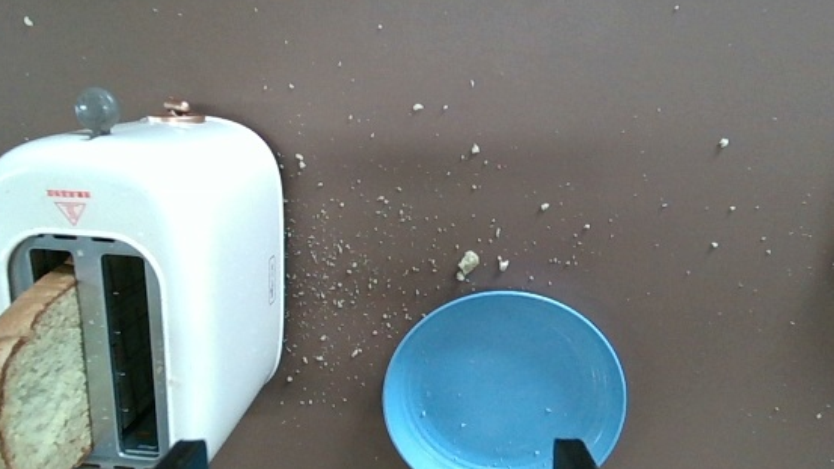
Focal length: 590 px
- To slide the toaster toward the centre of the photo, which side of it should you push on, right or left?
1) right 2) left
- 2) left
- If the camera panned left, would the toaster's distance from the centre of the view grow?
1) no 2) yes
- 1) no
